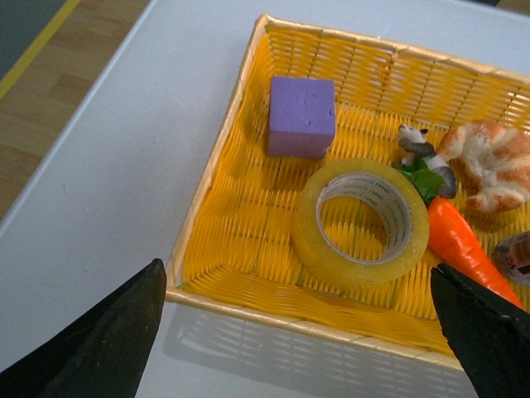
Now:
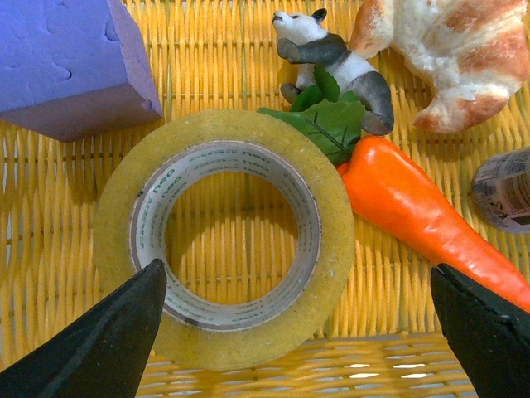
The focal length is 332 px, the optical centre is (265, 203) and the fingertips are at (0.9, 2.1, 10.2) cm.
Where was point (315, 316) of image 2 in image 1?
[402, 269]
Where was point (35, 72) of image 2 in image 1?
[294, 118]
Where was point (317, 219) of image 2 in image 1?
[410, 224]
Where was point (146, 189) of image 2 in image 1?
[329, 184]
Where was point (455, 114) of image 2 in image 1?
[490, 201]
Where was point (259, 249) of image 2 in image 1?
[360, 243]
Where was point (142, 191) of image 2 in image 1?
[328, 184]
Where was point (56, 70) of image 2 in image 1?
[303, 120]
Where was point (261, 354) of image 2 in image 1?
[371, 278]
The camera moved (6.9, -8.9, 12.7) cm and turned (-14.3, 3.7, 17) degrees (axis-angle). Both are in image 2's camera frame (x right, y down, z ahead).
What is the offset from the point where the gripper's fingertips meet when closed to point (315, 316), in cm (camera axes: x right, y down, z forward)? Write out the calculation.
Same point in image 1: (402, 269)
Lens distortion: small
With the camera's turn undone = (402, 269) rotated by (14.3, -3.7, -17) degrees = (378, 147)
Shift in y = 147 - 316 = -169 px
Pixels from centre = 147 - 203 = -56 px
Depth = (focal length * move down - pixels from centre * move ahead) / shift = (332 * (-8.9) - (-56) * 12.7) / (-169) = (-2954.8 - (-711.2)) / (-169) = -2243.6 / (-169) = 13.3 cm
Right of the camera = (x - centre x) * depth / focal length = (315 - 265) * 13.3 / 332 = 2.0 cm
Down from the camera = (y - centre y) * depth / focal length = (316 - 203) * 13.3 / 332 = 4.5 cm
From the fingertips = (right, down, depth) - fingertips = (2.0, 4.5, 13.3) - (0.9, 2.1, 10.2) = (1.1, 2.4, 3.1) cm
Between the fingers? no
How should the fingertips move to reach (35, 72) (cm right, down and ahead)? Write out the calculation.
Same point in image 1: (294, 118)
Lens distortion: small
With the camera's turn undone = (294, 118) rotated by (14.3, -3.7, -17) degrees = (233, 21)
Shift in x = 233 - 35 = 198 px
Pixels from centre = 233 - 265 = -32 px
Depth = (focal length * move right - pixels from centre * move ahead) / shift = (332 * 6.9 - (-32) * 12.7) / 198 = (2290.8 - (-406.4)) / 198 = 2697.2 / 198 = 13.6 cm
Right of the camera ~ -9.6 cm
Down from the camera ~ -5.4 cm
From the fingertips = (right, down, depth) - fingertips = (-9.6, -5.4, 13.6) - (0.9, 2.1, 10.2) = (-10.5, -7.5, 3.4) cm
Between the fingers? no
